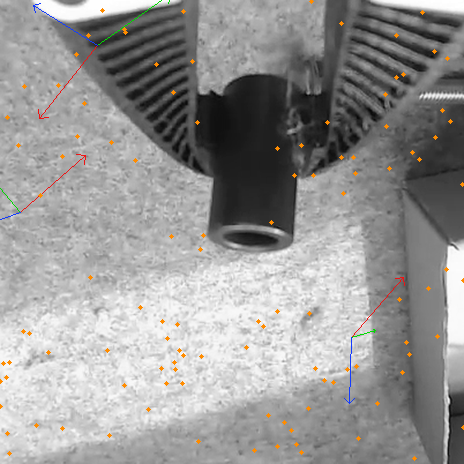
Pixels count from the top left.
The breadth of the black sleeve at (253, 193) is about 0.019 m.
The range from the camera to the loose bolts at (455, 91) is 0.193 m.
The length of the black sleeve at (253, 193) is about 0.040 m.
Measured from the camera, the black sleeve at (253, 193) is 0.110 m away.
